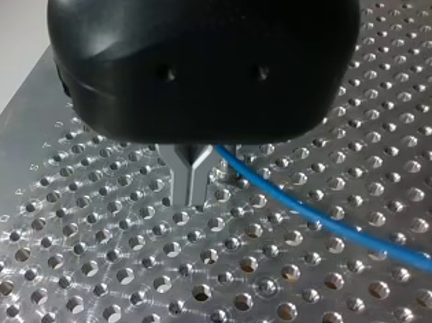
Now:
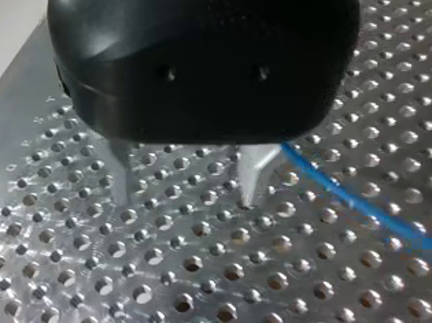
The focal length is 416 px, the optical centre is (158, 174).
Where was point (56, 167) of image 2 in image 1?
[65, 192]
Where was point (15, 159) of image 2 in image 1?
[24, 183]
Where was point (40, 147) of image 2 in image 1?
[48, 171]
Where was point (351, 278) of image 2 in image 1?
out of view
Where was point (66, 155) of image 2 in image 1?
[74, 180]
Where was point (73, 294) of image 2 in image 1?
out of view
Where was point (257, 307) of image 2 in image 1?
out of view
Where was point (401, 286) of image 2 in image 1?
out of view
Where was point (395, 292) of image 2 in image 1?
out of view
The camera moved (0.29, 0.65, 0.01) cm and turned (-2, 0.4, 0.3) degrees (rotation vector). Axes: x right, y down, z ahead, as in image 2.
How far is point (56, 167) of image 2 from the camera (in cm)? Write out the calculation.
Match in image 1: (65, 192)
Lens distortion: small
With the camera's turn undone = (65, 192) rotated by (2, -0.4, -0.3) degrees = (62, 178)
Shift in y = 178 - 167 = 11 px
Pixels from centre = 178 - 174 = 4 px
Depth = (focal length * move down - pixels from centre * move ahead) / shift = (416 * 0.65 - 4 * 0.01) / 11 = (270.4 - 0.04) / 11 = 270.36 / 11 = 24.6 cm
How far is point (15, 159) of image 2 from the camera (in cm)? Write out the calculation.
Match in image 1: (24, 183)
Lens distortion: small
With the camera's turn undone = (24, 183) rotated by (2, -0.4, -0.3) degrees = (21, 169)
Shift in y = 169 - 159 = 10 px
Pixels from centre = 169 - 174 = -5 px
Depth = (focal length * move down - pixels from centre * move ahead) / shift = (416 * 0.65 - (-5) * 0.01) / 10 = (270.4 - (-0.05)) / 10 = 270.45 / 10 = 27.0 cm
